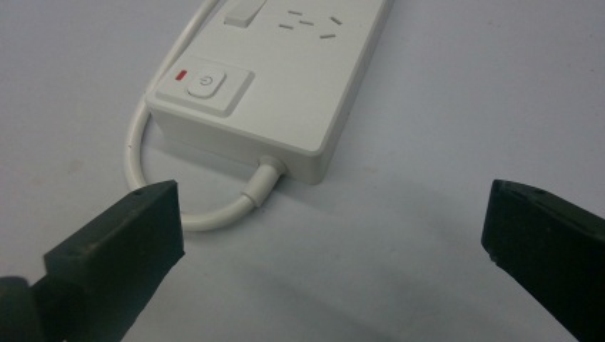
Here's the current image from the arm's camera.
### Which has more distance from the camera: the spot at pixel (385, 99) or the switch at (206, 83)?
The spot at pixel (385, 99) is further away.

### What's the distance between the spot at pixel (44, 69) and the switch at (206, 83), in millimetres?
Roughly 126 millimetres in a straight line.

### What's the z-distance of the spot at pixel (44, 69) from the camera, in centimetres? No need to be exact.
I'd say 19 centimetres.

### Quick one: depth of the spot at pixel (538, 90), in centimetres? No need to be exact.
Roughly 17 centimetres.

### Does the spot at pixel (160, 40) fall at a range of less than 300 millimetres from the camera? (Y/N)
Y

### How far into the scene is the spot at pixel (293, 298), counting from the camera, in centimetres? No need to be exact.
Roughly 12 centimetres.

